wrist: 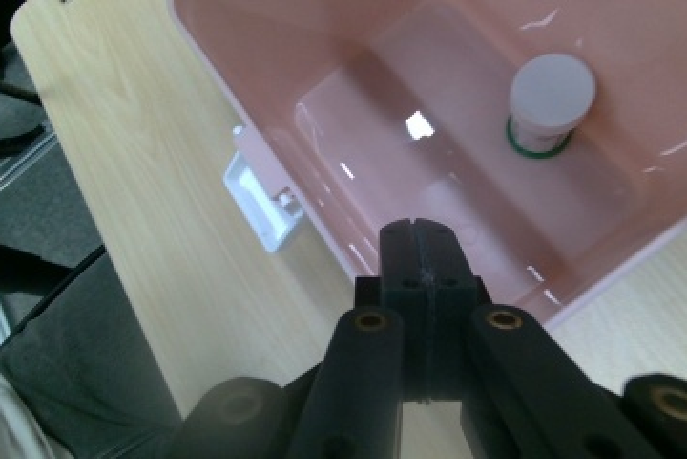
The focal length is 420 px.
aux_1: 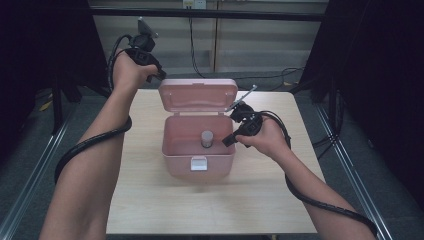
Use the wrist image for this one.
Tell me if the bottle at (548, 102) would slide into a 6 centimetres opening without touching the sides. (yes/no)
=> Yes.
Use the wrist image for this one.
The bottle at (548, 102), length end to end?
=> 6.4 centimetres.
